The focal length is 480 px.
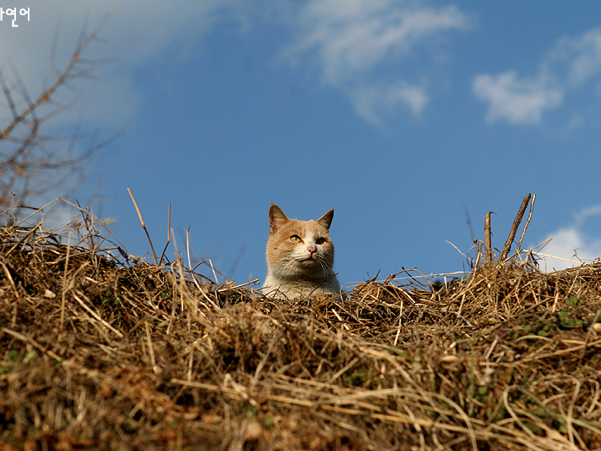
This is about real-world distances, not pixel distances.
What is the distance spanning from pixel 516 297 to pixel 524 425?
170cm

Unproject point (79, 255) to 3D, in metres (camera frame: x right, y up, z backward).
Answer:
(-1.72, -0.23, -3.80)

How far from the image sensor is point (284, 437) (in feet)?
6.64

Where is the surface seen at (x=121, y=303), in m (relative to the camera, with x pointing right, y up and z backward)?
(-1.26, -0.55, -3.43)

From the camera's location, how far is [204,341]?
2.85m

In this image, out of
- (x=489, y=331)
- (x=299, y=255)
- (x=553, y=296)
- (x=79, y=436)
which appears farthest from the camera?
(x=299, y=255)

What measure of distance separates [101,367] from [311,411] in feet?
3.68

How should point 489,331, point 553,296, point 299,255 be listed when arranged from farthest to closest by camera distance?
point 299,255 > point 553,296 > point 489,331

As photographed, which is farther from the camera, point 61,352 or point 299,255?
point 299,255

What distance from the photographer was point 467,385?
8.13 ft

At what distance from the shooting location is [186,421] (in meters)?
2.15

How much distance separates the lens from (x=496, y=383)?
8.29 feet

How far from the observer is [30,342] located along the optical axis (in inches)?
101

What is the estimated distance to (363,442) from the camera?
207 centimetres

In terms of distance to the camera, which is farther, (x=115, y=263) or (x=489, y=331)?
(x=115, y=263)

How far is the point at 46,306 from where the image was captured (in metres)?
3.10

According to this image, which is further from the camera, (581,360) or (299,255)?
(299,255)

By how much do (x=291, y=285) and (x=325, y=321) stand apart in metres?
1.19

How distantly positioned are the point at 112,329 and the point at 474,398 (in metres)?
2.17

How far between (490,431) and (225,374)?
1.35m

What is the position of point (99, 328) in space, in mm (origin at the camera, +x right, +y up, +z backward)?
(-1254, -644, -3037)

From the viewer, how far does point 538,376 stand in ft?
8.75

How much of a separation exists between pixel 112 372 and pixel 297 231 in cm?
301
